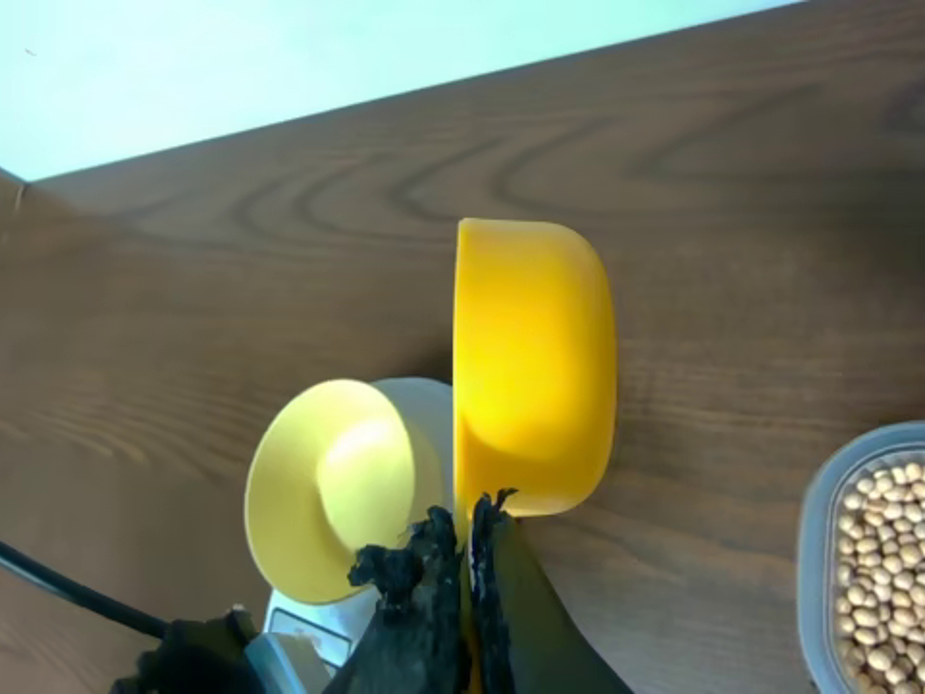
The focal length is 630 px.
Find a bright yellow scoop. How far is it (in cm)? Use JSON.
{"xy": [532, 309], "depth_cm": 11.0}
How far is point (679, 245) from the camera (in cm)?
36.9
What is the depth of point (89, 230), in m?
0.76
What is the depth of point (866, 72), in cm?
34.8
